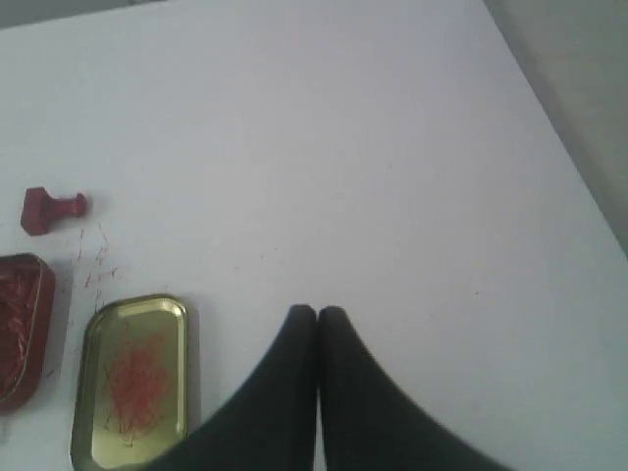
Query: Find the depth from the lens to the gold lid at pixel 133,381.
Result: 39.1 cm
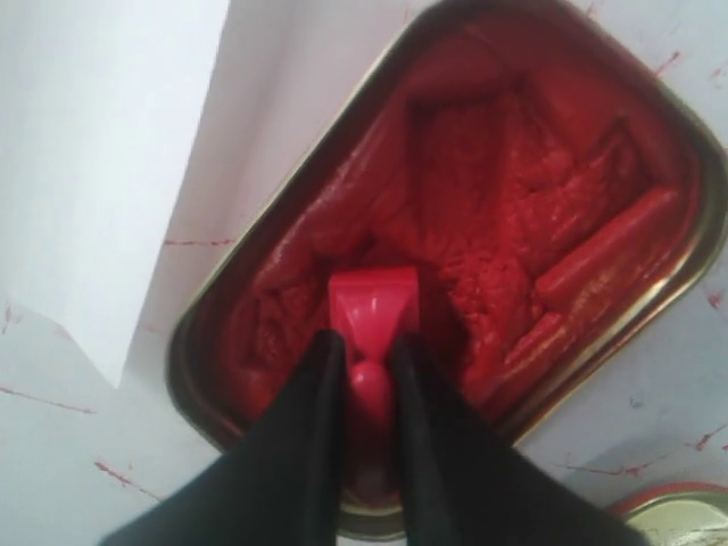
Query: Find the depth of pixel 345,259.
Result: 13.7 cm
